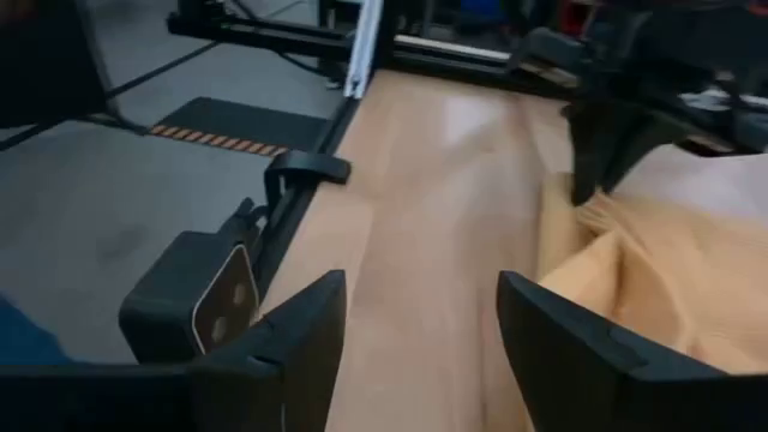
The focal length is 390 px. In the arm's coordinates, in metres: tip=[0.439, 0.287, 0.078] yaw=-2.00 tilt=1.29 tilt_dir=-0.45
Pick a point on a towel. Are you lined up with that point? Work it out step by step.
Towel: pixel (672, 264)
Going straight down, the gripper lands at: (399, 425)
Gap right in the picture ≈ 0.191 m
Gap up in the picture ≈ 0.116 m
Picture right, in the arm's axes = (cos(yaw), sin(yaw)) = (cos(-2.00), sin(-2.00)) = (-0.416, -0.909)
Picture up, in the arm's axes = (-sin(yaw), cos(yaw)) = (0.909, -0.416)
Move = gap right · picture right + gap up · picture up = 0.191 · (-0.416, -0.909) + 0.116 · (0.909, -0.416) = (0.026, -0.222) m
Target = tip + move = (0.439, 0.287) + (0.026, -0.222) = (0.465, 0.065) m
Distance to move = √(0.026² + (-0.222)²) = 0.224 m
Lined up (within 0.02 m)? 0.224 ≥ 0.02, so no
